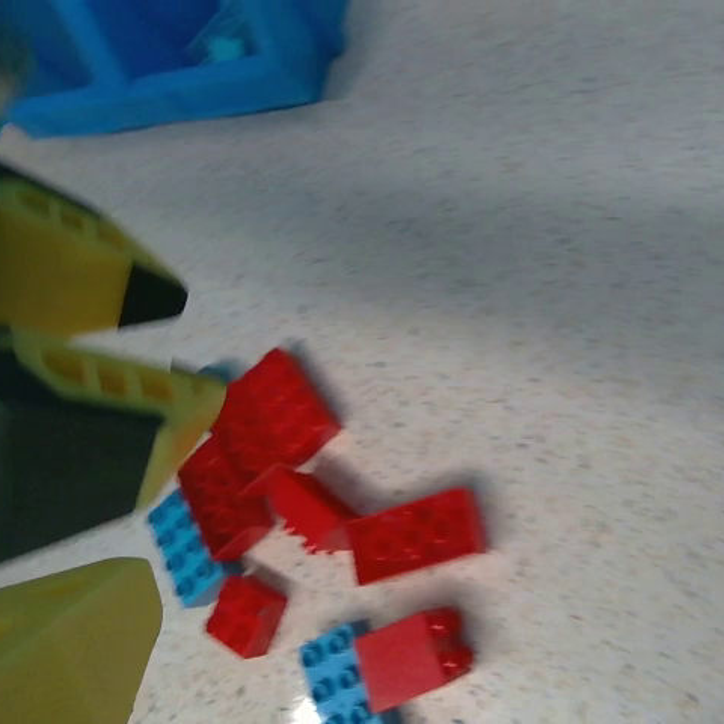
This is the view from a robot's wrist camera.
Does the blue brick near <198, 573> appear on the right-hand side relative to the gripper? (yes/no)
no

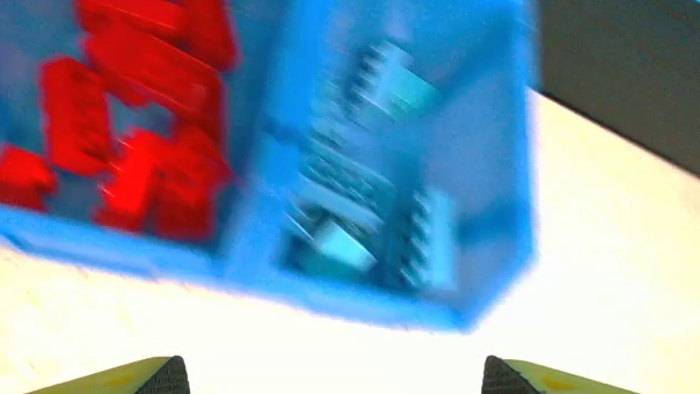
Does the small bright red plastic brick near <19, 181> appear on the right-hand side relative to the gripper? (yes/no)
no

